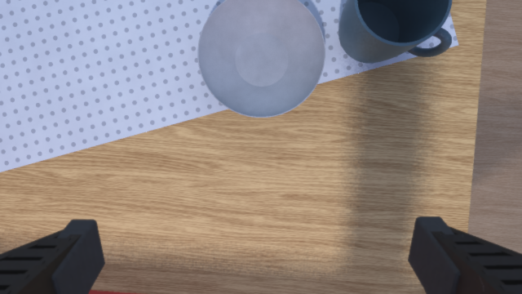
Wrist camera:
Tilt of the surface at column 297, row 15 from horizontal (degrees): 42
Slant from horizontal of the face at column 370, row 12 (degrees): 0
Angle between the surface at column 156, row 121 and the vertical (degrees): 90
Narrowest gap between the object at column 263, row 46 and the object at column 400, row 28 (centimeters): 2.1
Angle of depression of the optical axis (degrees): 88
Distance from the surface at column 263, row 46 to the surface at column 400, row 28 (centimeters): 16.9
